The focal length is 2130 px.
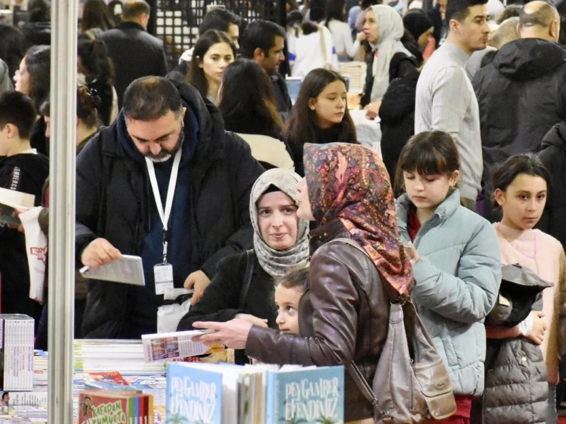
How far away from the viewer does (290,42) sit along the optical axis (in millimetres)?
20994

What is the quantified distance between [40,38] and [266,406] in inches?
355

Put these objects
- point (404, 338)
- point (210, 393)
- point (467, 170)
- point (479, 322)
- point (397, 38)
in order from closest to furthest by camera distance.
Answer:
point (210, 393)
point (404, 338)
point (479, 322)
point (467, 170)
point (397, 38)

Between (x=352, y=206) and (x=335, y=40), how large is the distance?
18.9 meters

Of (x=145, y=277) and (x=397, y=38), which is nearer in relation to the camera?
(x=145, y=277)

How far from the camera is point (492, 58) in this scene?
11.8 m

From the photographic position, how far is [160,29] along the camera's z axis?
13.9m

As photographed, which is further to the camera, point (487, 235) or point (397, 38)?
point (397, 38)

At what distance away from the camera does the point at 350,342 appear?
489 centimetres

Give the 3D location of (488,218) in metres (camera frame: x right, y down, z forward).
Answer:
(0.98, 0.03, 10.18)

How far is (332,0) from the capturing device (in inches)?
964

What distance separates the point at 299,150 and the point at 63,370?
5.76 meters

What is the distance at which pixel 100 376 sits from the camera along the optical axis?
6149mm

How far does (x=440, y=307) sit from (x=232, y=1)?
765 cm

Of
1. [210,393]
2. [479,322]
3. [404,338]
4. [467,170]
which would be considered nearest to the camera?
[210,393]

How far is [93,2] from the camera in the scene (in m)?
13.3

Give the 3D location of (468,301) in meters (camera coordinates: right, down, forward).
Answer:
(0.59, 0.28, 6.74)

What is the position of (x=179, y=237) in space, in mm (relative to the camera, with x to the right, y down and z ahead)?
(-361, 87, 7405)

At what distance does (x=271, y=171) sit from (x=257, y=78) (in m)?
2.46

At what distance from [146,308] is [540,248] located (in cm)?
170

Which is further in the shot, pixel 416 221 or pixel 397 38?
pixel 397 38

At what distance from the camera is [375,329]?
5.07m

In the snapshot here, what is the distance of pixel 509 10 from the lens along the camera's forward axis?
570 inches
